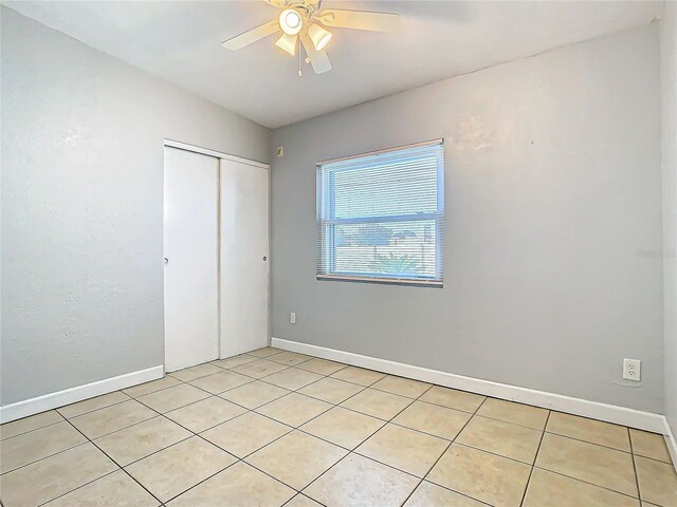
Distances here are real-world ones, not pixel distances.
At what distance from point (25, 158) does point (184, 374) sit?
1.99 m

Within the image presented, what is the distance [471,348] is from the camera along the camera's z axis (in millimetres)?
2672

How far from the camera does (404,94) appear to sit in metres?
3.00

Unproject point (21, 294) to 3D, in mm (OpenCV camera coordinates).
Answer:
(-2050, 264, 2277)

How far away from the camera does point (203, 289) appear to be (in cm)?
345

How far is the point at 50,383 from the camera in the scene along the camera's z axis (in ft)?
7.85

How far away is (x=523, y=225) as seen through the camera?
246 centimetres

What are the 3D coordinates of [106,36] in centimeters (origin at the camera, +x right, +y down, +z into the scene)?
(-161, -151, 244)

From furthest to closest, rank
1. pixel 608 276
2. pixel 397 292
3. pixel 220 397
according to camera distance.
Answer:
pixel 397 292 → pixel 220 397 → pixel 608 276

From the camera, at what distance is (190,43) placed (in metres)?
2.49

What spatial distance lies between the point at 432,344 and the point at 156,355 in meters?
2.31

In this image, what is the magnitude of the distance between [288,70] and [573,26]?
1.93 m

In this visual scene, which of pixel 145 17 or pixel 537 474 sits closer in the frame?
pixel 537 474

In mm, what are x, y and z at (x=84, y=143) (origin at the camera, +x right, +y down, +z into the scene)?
(-1850, -804, 2559)

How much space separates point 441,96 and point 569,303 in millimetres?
1796

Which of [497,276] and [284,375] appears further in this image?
[284,375]

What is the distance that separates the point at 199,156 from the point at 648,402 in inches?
153

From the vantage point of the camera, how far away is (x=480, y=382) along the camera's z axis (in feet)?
8.60

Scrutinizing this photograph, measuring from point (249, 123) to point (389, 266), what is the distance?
2183 millimetres

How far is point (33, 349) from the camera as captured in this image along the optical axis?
2322 millimetres

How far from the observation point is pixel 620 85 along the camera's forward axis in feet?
7.04

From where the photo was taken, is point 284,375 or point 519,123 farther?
point 284,375

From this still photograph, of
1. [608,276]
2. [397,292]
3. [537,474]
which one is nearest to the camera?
[537,474]
